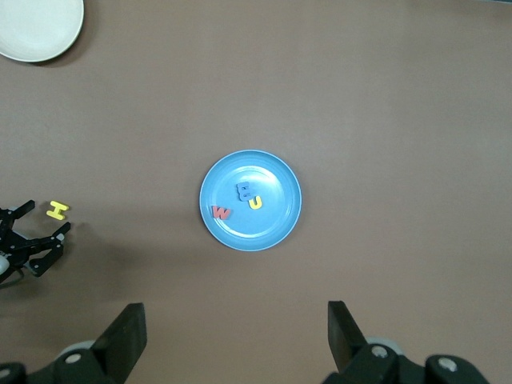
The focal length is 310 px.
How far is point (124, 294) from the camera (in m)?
0.621
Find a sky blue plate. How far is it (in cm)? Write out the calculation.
Position in the image: (280, 228)
Edges: (199, 200), (302, 200)
Span in the image = 302 - 199 = 103 px
Real span ≈ 19.9 cm
Depth = focal length × real span / span in the image = 310 × 19.9 / 103 = 59.9 cm
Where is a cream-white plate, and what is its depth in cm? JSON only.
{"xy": [36, 33], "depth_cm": 57.1}
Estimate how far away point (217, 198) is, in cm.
61.3
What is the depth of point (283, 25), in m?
0.605
